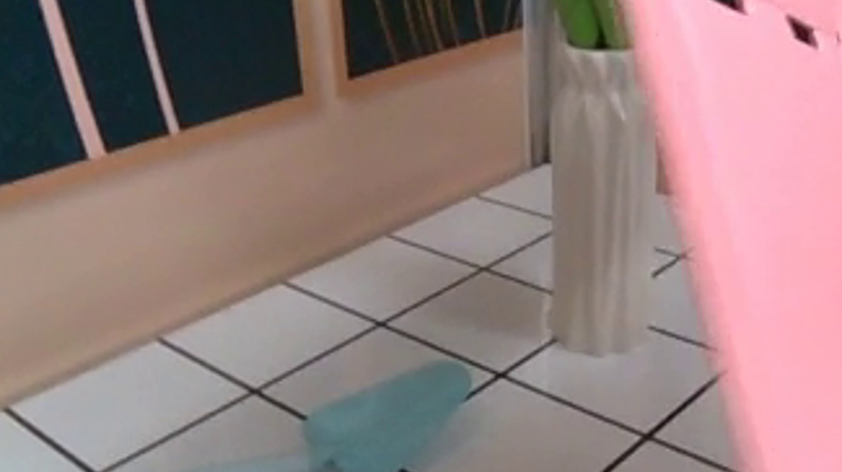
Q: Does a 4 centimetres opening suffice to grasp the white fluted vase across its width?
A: No
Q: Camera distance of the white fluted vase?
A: Approximately 55.0 centimetres
